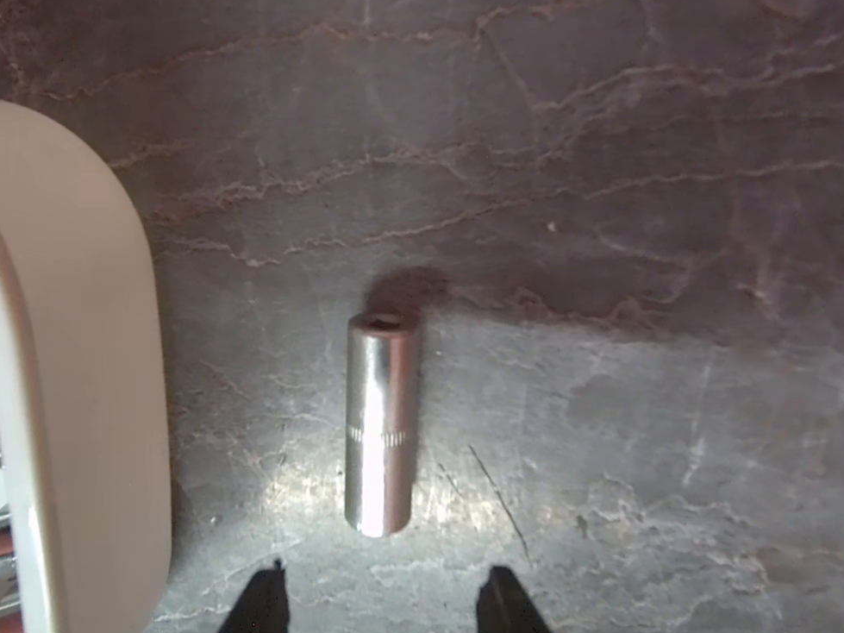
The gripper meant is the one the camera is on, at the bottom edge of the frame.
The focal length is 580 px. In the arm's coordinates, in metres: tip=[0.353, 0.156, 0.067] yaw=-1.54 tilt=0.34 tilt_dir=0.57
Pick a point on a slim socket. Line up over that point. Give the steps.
Slim socket: at (381, 398)
Where the gripper would land: (411, 472)
Offset right in the picture: about -0.006 m
Offset up in the picture: about 0.018 m
Picture right, in the arm's axes = (cos(yaw), sin(yaw)) = (cos(-1.54), sin(-1.54)) = (0.031, -1.000)
Picture up, in the arm's axes = (-sin(yaw), cos(yaw)) = (1.000, 0.031)
Move = offset right * picture right + offset up * picture up = -0.006 * (0.031, -1.000) + 0.018 * (1.000, 0.031) = (0.018, 0.007) m
Target = tip + move = (0.353, 0.156) + (0.018, 0.007) = (0.371, 0.163) m
Distance to move = sqrt(0.018^2 + 0.007^2) = 0.019 m
Lined up already (within 0.02 m)? 0.019 < 0.02, so yes
